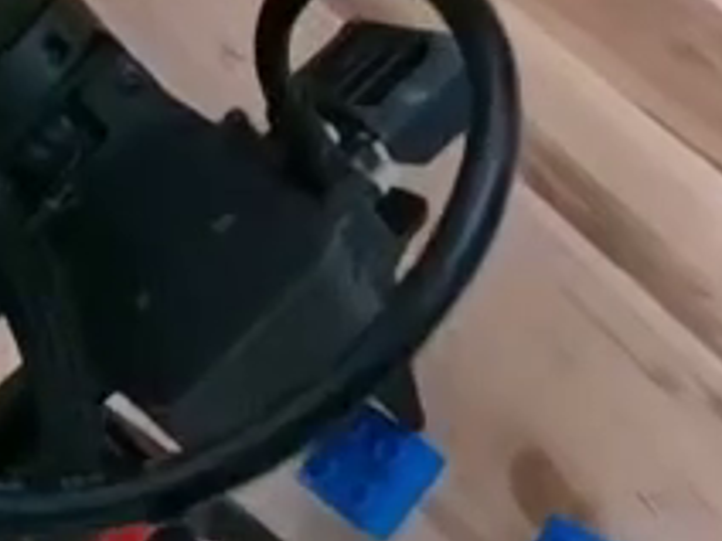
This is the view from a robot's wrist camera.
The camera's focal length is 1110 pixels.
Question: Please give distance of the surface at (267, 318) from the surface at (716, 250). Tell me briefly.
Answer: My estimate is 19 centimeters.

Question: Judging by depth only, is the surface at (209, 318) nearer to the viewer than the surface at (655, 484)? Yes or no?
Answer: Yes.

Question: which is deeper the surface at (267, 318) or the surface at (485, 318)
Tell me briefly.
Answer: The surface at (485, 318) is deeper.

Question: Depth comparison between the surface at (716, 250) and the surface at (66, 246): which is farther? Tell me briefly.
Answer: The surface at (716, 250) is deeper.

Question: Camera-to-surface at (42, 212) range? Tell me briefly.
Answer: Looks like 23 centimeters.

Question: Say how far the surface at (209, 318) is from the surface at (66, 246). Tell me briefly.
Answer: Roughly 4 centimeters.

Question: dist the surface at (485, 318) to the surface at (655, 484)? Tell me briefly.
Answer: ~8 centimeters

